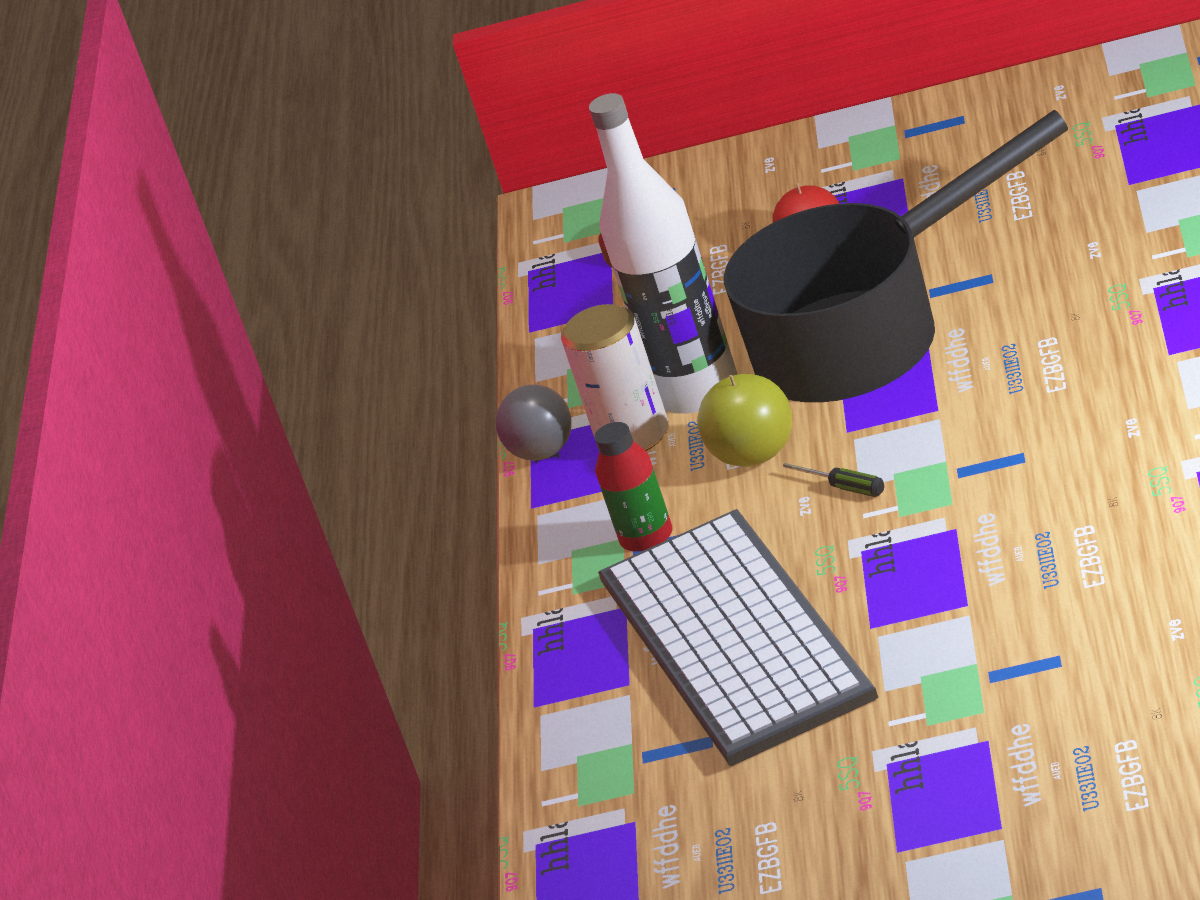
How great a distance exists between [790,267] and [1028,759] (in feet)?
2.332

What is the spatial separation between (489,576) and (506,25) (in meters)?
0.871

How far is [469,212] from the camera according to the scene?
560.3 centimetres

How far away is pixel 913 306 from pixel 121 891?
88.5 centimetres

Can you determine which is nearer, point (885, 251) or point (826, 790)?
point (826, 790)

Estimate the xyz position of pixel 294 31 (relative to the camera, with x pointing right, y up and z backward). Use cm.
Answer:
(-42.9, 58.8, -614.2)

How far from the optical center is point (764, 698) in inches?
135.93

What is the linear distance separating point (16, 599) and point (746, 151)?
1.124 metres

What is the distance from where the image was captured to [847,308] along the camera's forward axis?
3738 millimetres

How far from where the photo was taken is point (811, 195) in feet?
13.008

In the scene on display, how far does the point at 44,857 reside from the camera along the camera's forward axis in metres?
3.210

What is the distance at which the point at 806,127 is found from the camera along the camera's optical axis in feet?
13.718

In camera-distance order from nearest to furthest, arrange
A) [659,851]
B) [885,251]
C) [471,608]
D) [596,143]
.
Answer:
[659,851] < [885,251] < [596,143] < [471,608]

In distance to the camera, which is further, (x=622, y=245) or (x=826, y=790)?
(x=622, y=245)

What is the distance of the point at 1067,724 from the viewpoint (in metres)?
3.351

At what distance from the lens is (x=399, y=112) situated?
586.8 centimetres

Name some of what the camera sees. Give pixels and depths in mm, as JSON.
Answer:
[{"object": "pot", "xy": [851, 285], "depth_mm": 3915}, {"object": "bottle", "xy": [659, 267], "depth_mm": 3754}]

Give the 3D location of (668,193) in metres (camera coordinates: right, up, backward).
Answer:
(0.059, 0.220, -3.747)
